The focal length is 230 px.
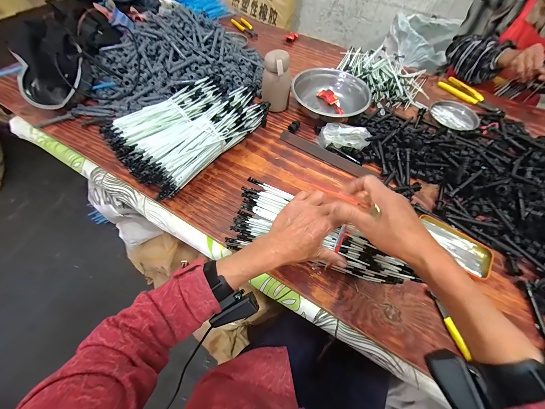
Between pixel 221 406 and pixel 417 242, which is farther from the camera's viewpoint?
pixel 221 406

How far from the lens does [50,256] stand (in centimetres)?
128.7

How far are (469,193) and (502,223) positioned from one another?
8.9 centimetres

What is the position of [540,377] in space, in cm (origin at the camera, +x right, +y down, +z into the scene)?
(21.5, 13.9, 18.7)

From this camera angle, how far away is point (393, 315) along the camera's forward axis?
1.355ft

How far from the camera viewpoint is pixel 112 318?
29.4 centimetres

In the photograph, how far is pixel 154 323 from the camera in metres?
0.291

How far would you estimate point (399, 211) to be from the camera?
0.281 metres

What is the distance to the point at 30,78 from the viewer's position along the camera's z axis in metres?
0.704

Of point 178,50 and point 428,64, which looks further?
point 428,64

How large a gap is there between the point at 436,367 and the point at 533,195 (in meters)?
0.551

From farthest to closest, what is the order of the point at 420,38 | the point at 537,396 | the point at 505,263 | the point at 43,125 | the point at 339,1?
1. the point at 339,1
2. the point at 420,38
3. the point at 43,125
4. the point at 505,263
5. the point at 537,396

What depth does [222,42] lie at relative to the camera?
768mm

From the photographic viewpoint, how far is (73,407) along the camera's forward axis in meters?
0.207

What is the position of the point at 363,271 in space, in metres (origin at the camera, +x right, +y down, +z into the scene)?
(0.162, 0.118, 0.415)

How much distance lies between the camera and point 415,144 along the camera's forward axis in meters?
0.608

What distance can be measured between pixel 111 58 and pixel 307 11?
5.335ft

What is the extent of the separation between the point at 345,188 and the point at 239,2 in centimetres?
223.0

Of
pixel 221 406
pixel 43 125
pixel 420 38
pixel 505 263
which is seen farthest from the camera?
pixel 420 38

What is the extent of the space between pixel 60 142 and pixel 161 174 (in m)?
0.405

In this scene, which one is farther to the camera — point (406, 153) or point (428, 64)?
point (428, 64)

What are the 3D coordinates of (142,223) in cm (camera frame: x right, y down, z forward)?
(-48.1, 7.2, 86.8)

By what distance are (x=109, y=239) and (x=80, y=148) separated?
0.958m
